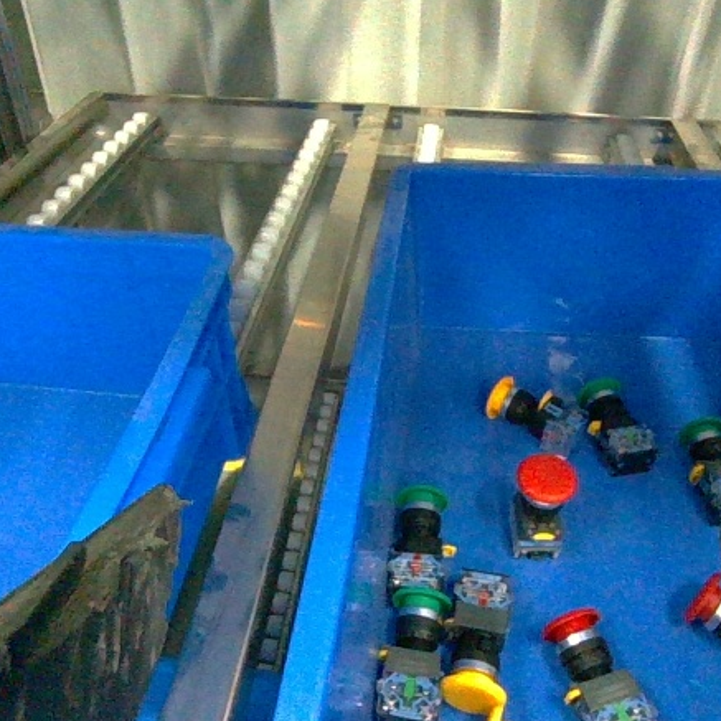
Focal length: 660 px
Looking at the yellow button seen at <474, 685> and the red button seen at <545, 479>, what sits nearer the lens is the yellow button.
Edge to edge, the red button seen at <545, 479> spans 4.1 cm.
